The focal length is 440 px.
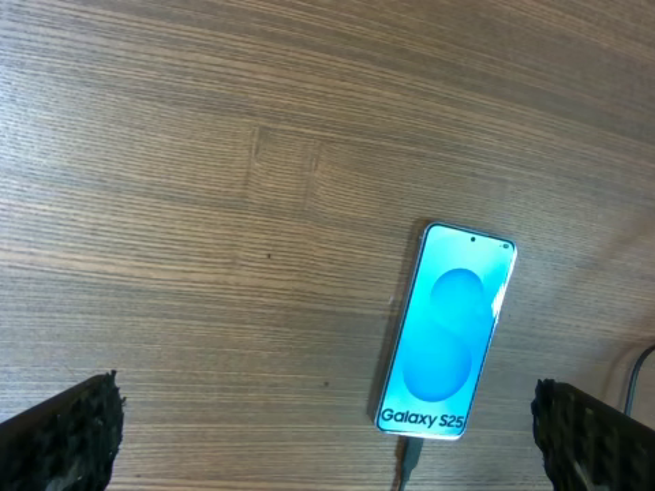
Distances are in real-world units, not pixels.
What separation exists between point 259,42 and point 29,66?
118 millimetres

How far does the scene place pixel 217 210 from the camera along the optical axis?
10.15 inches

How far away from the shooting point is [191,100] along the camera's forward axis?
24.6cm

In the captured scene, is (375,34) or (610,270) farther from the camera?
(610,270)

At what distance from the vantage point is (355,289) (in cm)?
28.6

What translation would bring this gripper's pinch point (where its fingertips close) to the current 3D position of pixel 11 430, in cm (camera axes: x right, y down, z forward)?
(-4.9, -0.6, -2.8)

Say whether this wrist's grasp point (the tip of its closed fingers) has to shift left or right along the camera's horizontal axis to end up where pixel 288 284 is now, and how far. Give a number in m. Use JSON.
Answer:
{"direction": "left", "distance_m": 0.025}

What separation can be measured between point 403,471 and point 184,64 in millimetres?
302

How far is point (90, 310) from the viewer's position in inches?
9.79

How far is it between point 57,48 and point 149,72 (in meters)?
0.044

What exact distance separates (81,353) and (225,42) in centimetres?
19.3

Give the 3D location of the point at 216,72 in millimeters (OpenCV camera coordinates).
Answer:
(-62, -96, 247)

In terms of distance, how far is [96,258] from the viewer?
24.6cm

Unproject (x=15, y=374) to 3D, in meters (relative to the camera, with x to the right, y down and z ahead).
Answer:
(-0.171, 0.071, 0.244)

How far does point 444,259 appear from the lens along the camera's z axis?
0.949 feet

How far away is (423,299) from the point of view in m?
0.291

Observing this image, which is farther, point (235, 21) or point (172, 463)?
point (172, 463)

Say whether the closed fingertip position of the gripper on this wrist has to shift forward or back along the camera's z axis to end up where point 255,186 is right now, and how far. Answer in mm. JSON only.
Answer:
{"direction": "forward", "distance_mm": 166}

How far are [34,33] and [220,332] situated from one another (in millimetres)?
185

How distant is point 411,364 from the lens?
0.296 m

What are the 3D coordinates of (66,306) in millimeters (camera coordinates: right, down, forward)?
(-144, 34, 245)

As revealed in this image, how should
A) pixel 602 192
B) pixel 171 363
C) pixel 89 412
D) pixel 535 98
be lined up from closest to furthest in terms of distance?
1. pixel 89 412
2. pixel 171 363
3. pixel 535 98
4. pixel 602 192

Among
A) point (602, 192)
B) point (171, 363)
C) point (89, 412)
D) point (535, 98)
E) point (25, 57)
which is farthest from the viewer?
point (602, 192)

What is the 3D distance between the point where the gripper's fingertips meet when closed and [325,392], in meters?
0.206

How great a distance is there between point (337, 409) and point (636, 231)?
26.7 cm

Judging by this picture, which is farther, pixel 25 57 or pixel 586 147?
pixel 586 147

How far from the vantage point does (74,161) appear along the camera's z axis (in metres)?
0.236
